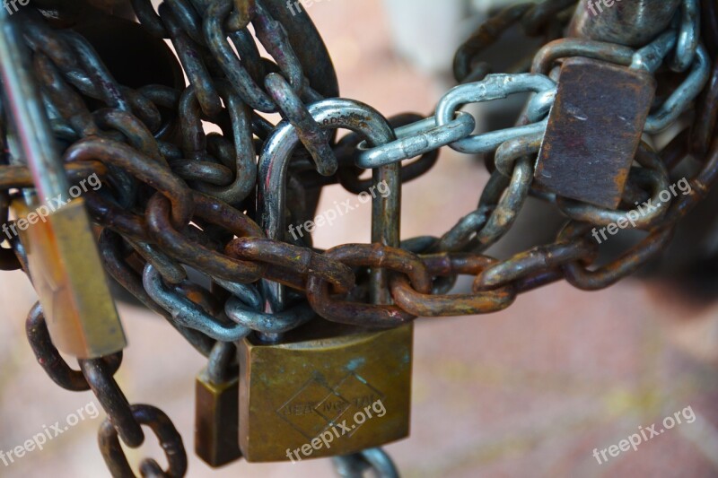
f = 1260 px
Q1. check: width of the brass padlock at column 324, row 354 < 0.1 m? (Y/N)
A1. Y

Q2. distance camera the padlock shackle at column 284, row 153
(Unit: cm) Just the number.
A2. 34.1

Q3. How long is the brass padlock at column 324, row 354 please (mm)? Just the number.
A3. 107

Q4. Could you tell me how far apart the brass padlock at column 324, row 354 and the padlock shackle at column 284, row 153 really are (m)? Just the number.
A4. 0.066

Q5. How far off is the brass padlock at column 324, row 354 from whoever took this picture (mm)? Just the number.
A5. 372

